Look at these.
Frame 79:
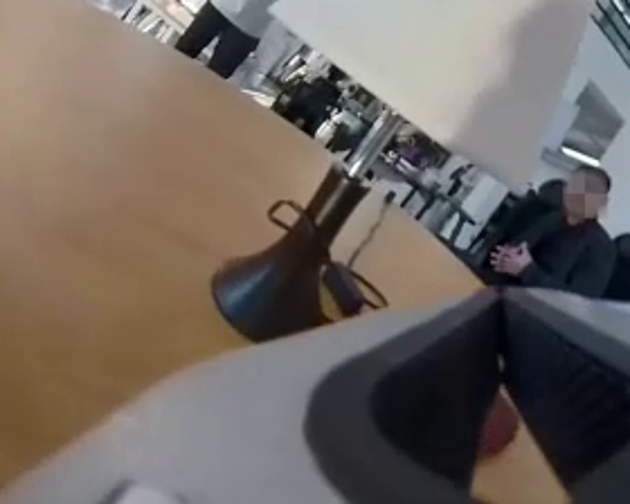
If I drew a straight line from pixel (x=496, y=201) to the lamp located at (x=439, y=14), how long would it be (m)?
approximately 2.652 m
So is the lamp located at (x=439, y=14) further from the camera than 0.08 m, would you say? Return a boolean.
true
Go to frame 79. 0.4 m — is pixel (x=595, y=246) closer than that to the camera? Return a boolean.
false
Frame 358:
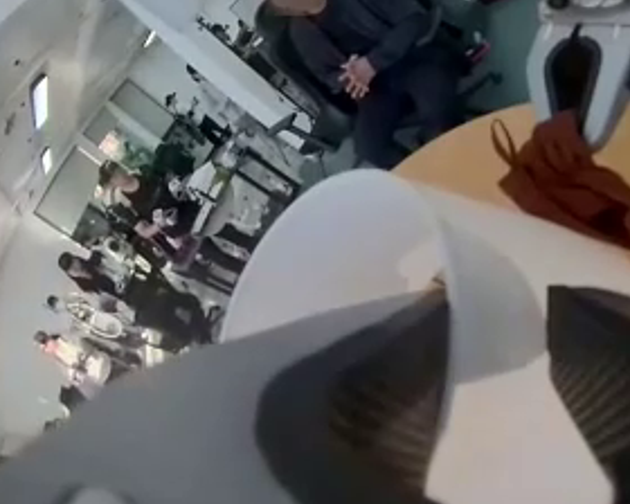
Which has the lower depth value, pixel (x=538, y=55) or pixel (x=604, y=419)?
pixel (x=604, y=419)
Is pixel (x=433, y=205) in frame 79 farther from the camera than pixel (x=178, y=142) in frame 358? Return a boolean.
false
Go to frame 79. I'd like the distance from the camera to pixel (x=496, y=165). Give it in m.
approximately 0.150 m
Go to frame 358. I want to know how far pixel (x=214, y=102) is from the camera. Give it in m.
approximately 3.345 m
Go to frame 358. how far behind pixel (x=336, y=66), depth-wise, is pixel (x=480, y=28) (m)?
approximately 0.347 m
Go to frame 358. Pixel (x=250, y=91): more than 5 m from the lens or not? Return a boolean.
false
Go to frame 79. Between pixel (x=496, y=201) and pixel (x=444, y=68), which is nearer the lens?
pixel (x=444, y=68)
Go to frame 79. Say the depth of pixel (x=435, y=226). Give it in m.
approximately 3.073 m
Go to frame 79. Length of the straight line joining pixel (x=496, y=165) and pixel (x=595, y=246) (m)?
approximately 1.241 m
